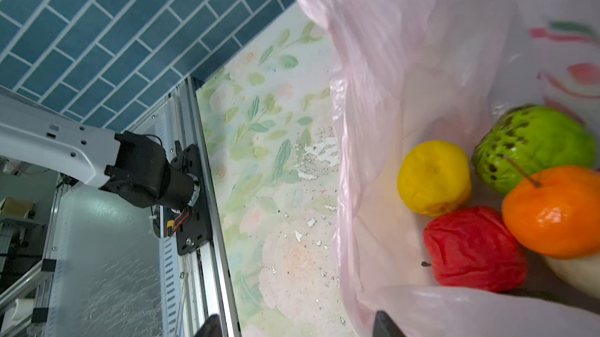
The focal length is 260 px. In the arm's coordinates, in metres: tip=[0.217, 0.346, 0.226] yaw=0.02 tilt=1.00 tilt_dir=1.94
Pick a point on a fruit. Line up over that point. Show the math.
Fruit: pixel (566, 213)
Going straight down, the gripper lands at: (386, 313)
Error right in the image ≈ 0.131 m
Error up in the image ≈ 0.054 m
Image right, in the arm's axes = (cos(yaw), sin(yaw)) = (cos(0.02), sin(0.02)) = (1.000, 0.020)
Image up, in the arm's axes = (-sin(yaw), cos(yaw)) = (-0.020, 1.000)
Move = error right × image right + error up × image up = 0.131 × (1.000, 0.020) + 0.054 × (-0.020, 1.000) = (0.130, 0.057) m
Target = tip + move = (0.217, 0.346) + (0.130, 0.057) = (0.347, 0.403) m
Length of the move = √(0.130² + 0.057²) = 0.142 m
Lined up before moving (within 0.02 m)? 0.142 ≥ 0.02, so no
